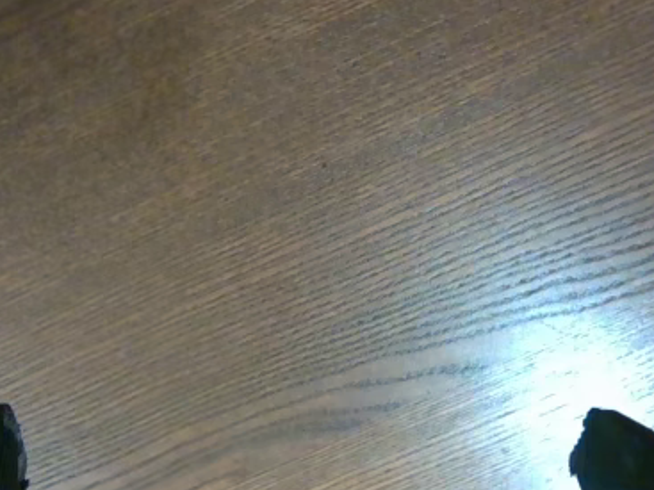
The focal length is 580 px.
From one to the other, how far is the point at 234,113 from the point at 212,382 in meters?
0.095

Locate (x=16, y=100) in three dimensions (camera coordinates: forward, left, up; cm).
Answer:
(17.8, 9.9, 4.6)

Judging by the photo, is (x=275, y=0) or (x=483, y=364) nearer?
(x=275, y=0)

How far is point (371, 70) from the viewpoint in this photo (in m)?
0.188

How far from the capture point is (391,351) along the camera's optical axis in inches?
8.34

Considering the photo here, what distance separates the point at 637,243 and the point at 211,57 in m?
0.163

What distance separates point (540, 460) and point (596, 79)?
0.143 m

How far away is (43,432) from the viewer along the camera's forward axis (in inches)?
8.05

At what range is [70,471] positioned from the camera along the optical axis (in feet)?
0.686

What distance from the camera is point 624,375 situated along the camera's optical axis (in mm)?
225

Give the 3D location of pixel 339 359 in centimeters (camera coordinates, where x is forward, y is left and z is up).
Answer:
(21.0, -0.4, -4.1)

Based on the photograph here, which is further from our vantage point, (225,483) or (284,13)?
(225,483)

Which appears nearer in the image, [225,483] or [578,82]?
[578,82]

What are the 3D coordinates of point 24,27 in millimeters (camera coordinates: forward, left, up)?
(173, 95, 68)

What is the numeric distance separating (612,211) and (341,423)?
124mm

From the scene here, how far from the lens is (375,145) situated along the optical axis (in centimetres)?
19.4

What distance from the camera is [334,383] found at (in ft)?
0.697

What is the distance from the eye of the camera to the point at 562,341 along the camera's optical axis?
21.8cm

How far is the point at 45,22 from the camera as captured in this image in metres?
0.174

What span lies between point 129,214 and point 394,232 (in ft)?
0.296

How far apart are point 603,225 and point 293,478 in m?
0.146
